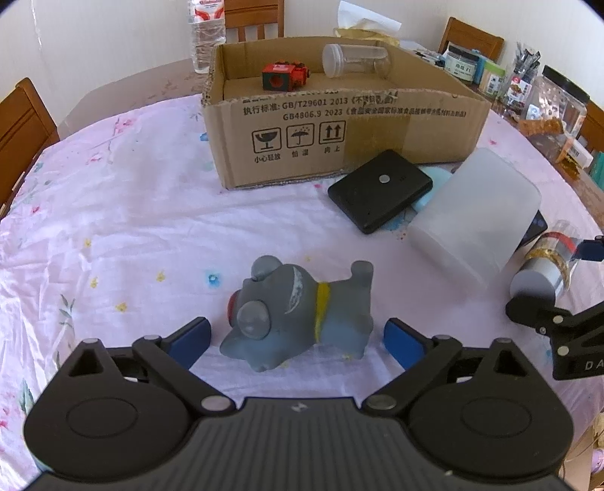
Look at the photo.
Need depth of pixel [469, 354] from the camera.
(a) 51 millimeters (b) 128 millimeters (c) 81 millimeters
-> (c) 81 millimeters
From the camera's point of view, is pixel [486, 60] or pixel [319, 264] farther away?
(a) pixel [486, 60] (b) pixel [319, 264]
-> (a) pixel [486, 60]
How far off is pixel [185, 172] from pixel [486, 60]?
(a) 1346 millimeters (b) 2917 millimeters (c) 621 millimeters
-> (c) 621 millimeters
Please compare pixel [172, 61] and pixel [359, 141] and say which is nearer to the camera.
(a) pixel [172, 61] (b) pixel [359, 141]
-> (b) pixel [359, 141]
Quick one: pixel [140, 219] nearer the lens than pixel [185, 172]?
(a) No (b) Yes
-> (b) Yes
